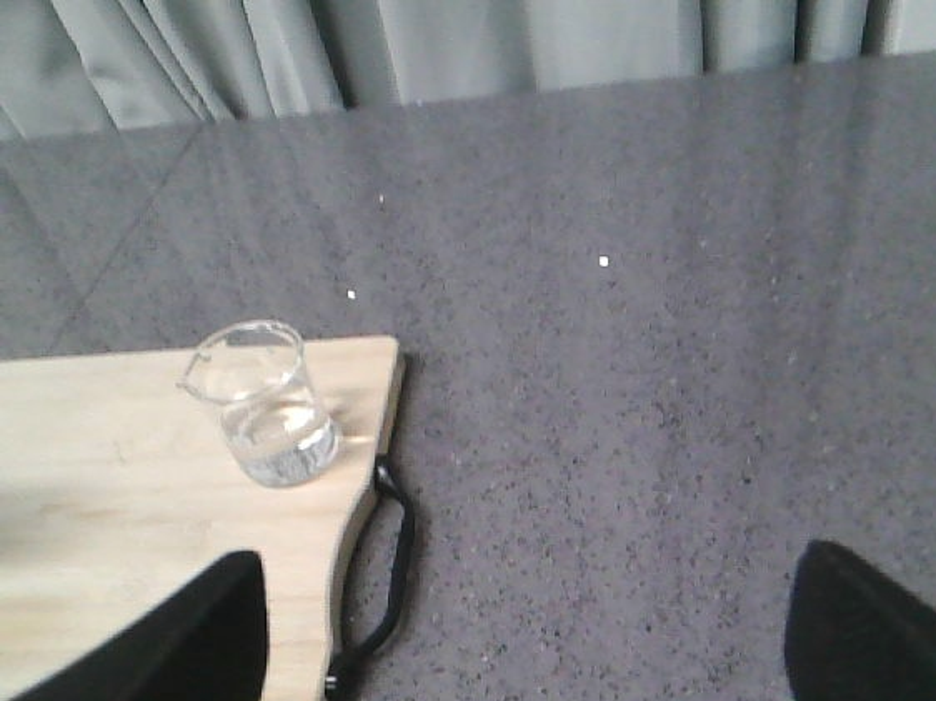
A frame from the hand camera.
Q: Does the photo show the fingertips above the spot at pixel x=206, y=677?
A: yes
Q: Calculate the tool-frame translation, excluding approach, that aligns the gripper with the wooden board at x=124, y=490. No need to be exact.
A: 19 centimeters left and 11 centimeters down
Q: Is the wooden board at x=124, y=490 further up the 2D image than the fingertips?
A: yes
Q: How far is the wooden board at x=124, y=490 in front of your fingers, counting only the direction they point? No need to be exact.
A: about 24 centimeters
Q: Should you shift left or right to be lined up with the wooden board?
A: left
